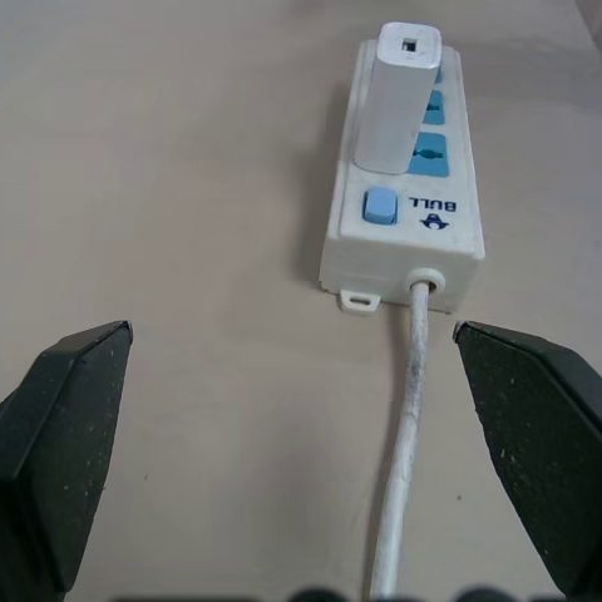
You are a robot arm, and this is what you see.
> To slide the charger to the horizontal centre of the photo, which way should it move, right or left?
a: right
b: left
b
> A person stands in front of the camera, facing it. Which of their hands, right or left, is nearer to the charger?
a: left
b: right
a
